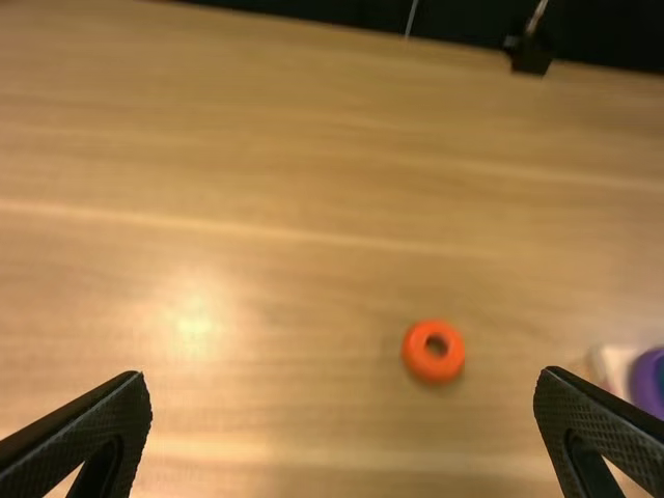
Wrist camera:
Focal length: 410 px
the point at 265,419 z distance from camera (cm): 24.8
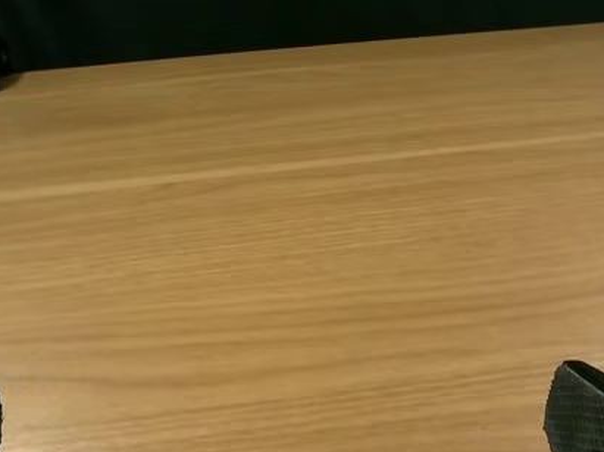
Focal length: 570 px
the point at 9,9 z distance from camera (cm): 64.1
